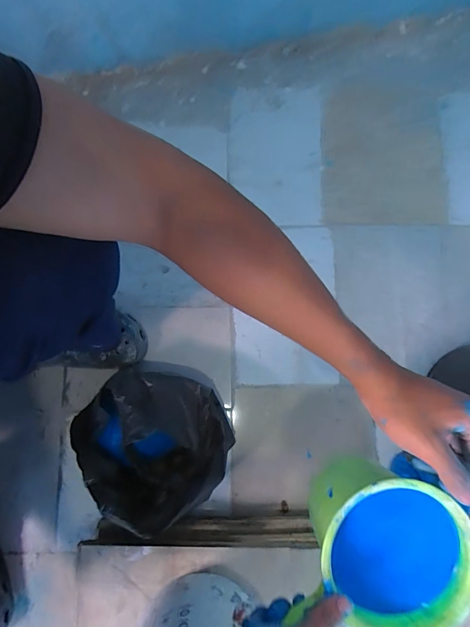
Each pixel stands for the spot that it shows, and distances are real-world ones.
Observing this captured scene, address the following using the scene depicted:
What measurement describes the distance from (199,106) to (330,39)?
0.28 metres

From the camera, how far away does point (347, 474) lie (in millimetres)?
379

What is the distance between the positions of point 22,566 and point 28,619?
7.9cm

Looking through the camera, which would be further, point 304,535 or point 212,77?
point 212,77

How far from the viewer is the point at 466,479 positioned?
0.945 feet

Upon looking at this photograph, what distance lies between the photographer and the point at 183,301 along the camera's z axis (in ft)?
2.15

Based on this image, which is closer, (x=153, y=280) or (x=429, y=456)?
(x=429, y=456)

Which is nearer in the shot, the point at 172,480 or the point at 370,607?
the point at 370,607

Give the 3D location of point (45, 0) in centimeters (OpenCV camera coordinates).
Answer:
(-29.8, -49.1, 57.0)

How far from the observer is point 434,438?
0.948ft

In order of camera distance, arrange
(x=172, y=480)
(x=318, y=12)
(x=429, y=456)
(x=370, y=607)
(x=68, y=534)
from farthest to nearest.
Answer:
(x=318, y=12), (x=68, y=534), (x=172, y=480), (x=370, y=607), (x=429, y=456)

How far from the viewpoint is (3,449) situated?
609 mm

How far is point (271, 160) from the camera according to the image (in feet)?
2.23

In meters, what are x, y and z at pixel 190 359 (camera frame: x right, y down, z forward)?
(-0.079, 0.081, 0.640)

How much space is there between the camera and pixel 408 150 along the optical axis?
2.186 ft

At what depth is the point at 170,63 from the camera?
68.0 cm

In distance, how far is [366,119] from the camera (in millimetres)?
661

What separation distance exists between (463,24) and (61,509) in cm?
113.7

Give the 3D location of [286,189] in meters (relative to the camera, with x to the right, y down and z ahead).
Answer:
(0.096, -0.231, 0.680)

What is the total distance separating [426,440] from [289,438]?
0.36 metres

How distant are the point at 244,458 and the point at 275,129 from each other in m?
0.60

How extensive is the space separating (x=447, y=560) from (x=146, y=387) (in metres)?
0.40

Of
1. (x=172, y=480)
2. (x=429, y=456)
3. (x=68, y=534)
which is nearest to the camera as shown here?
(x=429, y=456)
